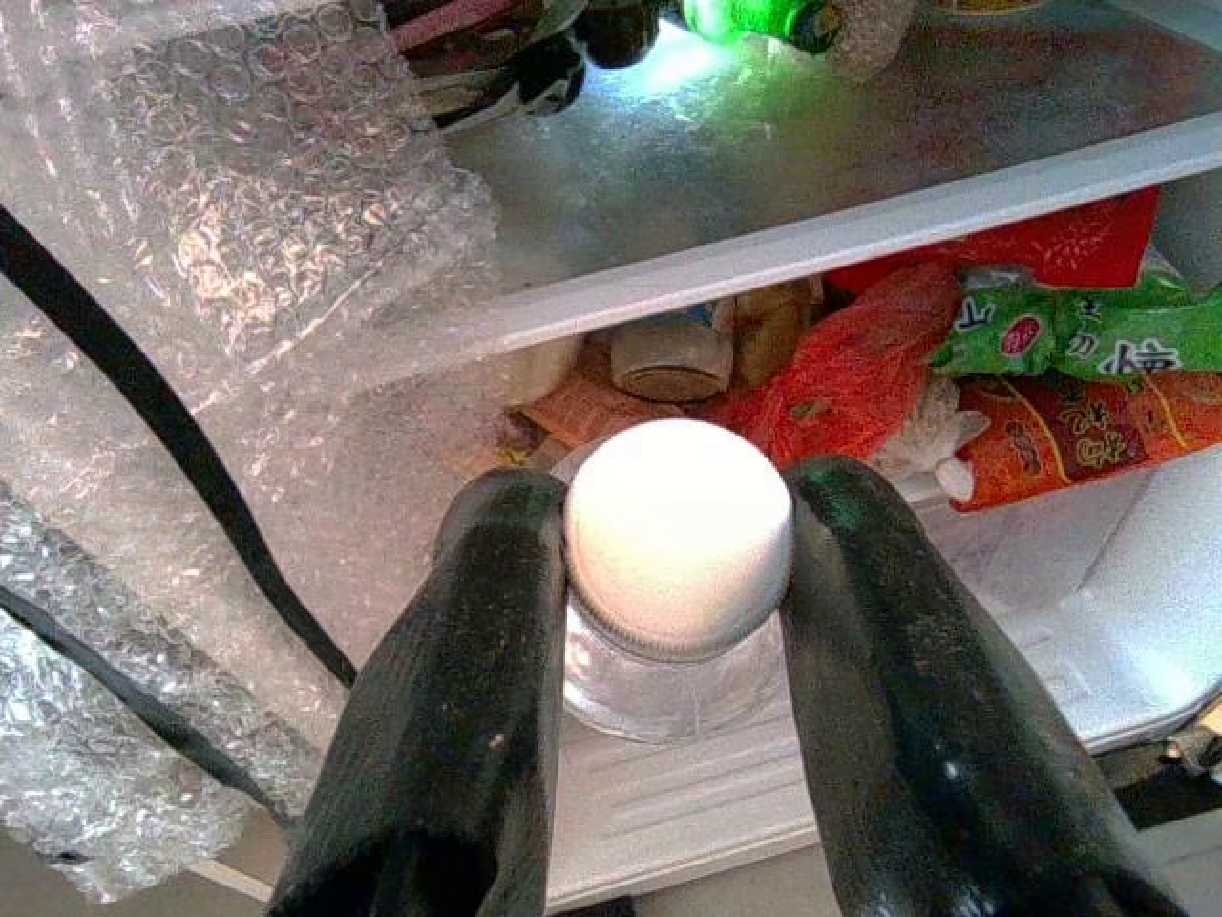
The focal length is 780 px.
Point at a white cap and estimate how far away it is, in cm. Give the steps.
Position in the image: (676, 511)
Opposite edges: (678, 421), (678, 660)
Apparent size = 660 - 421 = 239 px
Physical size: about 2.7 cm
Distance from the camera = focal length * physical size / apparent size = 780 * 2.7 / 239 = 8.8 cm
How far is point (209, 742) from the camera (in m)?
0.301
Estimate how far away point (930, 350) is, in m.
0.458
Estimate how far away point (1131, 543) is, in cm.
64.8
